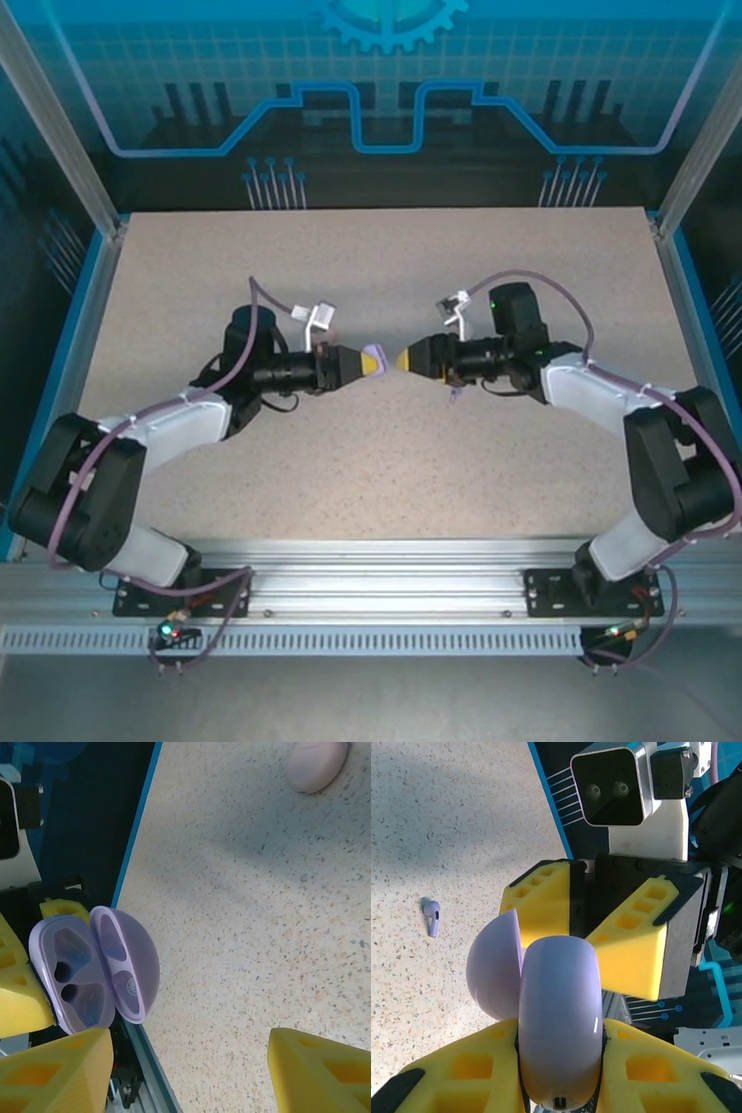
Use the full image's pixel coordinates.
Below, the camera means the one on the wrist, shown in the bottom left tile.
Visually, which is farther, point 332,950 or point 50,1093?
point 332,950

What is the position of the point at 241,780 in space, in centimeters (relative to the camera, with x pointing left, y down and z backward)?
(-6.3, -16.5, -33.9)

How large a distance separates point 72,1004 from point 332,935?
0.180m

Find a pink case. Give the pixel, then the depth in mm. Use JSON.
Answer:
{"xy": [316, 763], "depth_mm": 226}

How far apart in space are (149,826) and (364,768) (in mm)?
412

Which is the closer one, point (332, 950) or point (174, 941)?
point (332, 950)

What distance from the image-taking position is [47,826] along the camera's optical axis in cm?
62.8

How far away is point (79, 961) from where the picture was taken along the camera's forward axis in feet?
0.386

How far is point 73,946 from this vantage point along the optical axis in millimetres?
119

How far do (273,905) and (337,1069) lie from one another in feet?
0.691

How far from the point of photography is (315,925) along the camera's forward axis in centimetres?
22.9

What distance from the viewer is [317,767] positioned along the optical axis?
0.741 feet

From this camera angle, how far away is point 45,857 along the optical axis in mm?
649

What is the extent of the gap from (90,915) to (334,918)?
171 mm

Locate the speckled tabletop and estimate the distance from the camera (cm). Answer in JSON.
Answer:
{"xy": [284, 912], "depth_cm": 25.6}

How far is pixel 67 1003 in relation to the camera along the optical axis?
11.2 cm

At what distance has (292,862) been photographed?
0.257 meters

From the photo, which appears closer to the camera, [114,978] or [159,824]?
[114,978]

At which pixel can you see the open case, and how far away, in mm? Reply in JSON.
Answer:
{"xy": [72, 974], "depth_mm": 114}

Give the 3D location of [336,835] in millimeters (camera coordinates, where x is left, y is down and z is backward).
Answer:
(-113, -68, -225)
